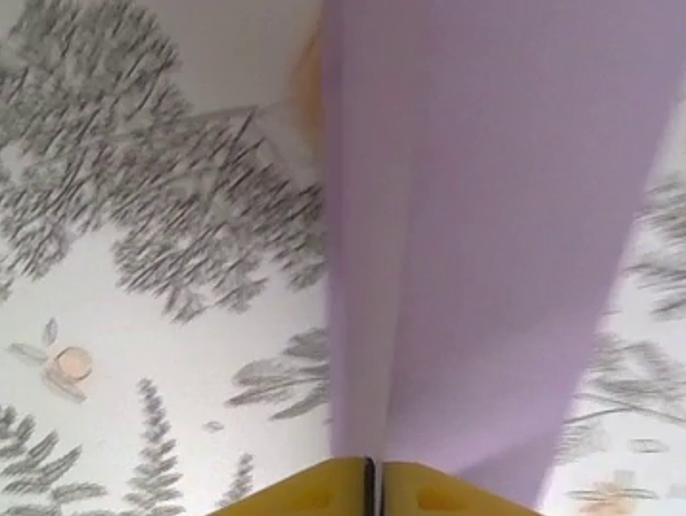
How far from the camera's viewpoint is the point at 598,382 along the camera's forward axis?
0.572 ft

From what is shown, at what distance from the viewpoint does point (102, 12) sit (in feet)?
0.50

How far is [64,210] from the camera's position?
0.524ft

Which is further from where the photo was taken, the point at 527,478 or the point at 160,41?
the point at 527,478

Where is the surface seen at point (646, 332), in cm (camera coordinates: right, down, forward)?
(7.1, 1.7, 17.3)

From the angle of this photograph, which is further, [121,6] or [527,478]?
[527,478]

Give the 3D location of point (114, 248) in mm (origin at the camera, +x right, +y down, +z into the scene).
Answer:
(-49, -2, 162)

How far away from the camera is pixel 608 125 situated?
166mm

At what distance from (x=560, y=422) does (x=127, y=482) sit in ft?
0.33

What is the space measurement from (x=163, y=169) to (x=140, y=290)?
0.03 meters

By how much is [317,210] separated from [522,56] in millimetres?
57

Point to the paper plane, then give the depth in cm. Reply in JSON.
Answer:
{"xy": [497, 129], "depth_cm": 16.6}

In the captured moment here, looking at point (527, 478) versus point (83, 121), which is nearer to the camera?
point (83, 121)

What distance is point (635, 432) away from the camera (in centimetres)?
17.7

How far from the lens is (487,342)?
173 mm

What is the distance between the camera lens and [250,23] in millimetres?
156

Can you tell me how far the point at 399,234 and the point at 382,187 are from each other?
0.01m

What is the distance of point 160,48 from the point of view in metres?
0.16
